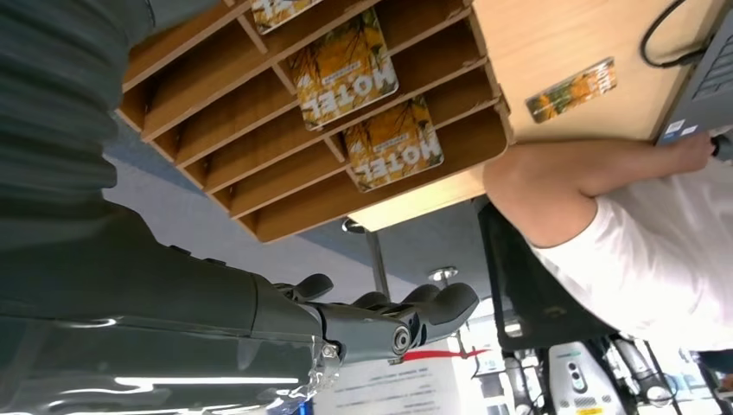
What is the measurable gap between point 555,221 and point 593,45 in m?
0.180

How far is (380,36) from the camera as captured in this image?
185 millimetres

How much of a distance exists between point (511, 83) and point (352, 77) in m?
0.224

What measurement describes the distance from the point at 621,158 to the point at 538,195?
0.134m

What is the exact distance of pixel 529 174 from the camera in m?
0.416

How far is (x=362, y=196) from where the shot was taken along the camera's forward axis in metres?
0.245

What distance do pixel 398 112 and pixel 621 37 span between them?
24.3cm

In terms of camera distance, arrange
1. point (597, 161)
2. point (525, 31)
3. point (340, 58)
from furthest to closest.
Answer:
point (597, 161)
point (525, 31)
point (340, 58)

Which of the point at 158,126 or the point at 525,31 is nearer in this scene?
the point at 158,126

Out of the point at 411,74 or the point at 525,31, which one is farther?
the point at 525,31

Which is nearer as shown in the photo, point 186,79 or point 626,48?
point 186,79

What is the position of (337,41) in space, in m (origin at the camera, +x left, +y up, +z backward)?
(0.015, 0.083, -0.193)

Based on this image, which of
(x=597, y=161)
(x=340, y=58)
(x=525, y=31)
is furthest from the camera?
(x=597, y=161)

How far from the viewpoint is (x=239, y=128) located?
216 millimetres

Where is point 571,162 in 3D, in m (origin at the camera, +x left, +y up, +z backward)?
(-0.228, 0.050, -0.429)

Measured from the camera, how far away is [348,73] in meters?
0.191

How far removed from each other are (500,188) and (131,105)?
0.347 m

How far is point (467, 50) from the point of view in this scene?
0.192 m

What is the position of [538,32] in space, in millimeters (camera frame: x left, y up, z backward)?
(-138, 140, -308)

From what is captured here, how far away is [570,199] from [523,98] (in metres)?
0.125

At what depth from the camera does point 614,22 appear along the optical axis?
1.016 ft

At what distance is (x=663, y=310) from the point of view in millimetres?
432

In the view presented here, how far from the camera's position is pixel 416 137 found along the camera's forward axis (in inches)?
8.46
